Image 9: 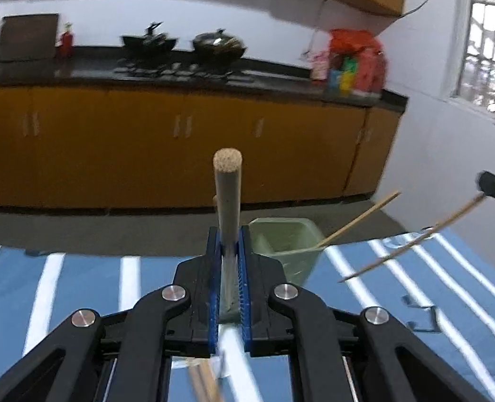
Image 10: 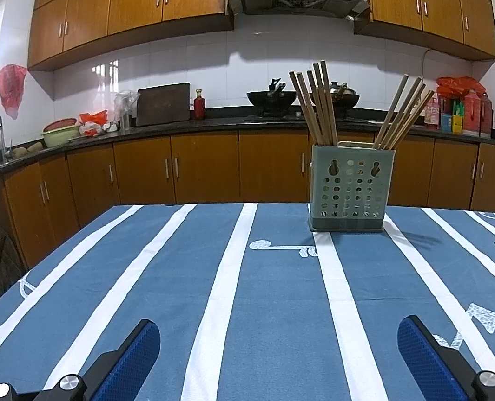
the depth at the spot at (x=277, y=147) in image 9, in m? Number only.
1.65
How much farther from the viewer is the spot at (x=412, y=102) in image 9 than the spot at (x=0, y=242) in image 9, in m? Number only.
0.74
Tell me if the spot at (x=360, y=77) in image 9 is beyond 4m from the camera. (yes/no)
no
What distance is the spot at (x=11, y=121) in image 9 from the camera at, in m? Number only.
1.01
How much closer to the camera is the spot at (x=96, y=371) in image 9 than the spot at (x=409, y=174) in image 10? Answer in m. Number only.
1.49
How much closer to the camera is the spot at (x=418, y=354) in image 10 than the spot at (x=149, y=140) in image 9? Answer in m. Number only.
1.28
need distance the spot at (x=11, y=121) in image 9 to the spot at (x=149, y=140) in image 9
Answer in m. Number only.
0.72
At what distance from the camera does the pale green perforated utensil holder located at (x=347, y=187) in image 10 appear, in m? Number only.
0.44
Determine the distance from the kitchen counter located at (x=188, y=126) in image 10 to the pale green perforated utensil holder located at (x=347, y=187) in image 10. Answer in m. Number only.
1.27
